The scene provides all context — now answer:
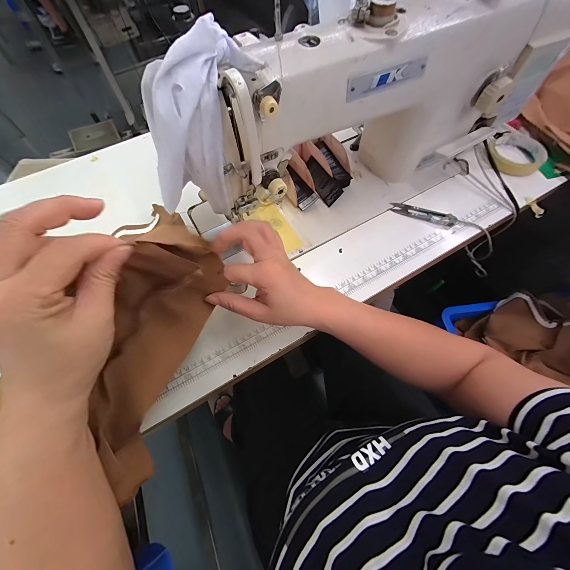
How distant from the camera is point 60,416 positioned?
0.156 meters

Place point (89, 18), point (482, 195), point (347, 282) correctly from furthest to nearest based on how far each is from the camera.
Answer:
1. point (89, 18)
2. point (482, 195)
3. point (347, 282)

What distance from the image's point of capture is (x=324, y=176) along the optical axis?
17.58 inches

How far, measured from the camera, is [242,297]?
10.50 inches

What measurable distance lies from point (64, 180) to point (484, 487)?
0.717 metres

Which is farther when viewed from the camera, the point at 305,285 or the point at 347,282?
the point at 347,282

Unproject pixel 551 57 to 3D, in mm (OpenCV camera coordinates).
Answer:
(385, -329, 377)

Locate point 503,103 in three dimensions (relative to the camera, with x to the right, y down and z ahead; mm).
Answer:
(327, -271, 389)

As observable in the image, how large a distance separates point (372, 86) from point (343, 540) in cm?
40.3

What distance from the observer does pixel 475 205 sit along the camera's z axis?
432mm

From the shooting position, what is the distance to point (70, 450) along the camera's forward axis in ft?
0.547

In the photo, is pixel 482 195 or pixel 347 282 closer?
pixel 347 282

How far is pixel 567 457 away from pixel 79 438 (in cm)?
32.0

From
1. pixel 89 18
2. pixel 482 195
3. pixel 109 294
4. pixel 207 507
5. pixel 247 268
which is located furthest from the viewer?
pixel 89 18

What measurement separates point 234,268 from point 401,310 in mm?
951

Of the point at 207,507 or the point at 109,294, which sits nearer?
the point at 109,294

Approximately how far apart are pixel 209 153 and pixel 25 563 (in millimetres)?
312

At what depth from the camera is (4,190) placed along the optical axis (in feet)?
1.527

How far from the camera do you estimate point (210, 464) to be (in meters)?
0.862

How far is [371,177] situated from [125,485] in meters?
0.541

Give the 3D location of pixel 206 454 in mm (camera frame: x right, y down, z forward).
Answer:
(-262, 570, 874)

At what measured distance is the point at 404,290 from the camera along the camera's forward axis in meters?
1.012

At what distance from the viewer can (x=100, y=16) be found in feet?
4.626
